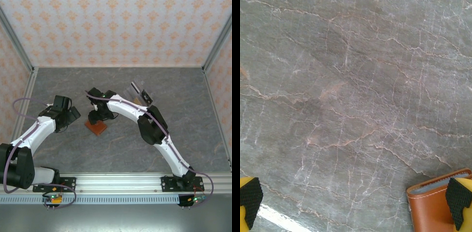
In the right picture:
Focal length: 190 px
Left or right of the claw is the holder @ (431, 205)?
right
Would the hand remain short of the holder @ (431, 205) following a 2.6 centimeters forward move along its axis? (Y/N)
Y
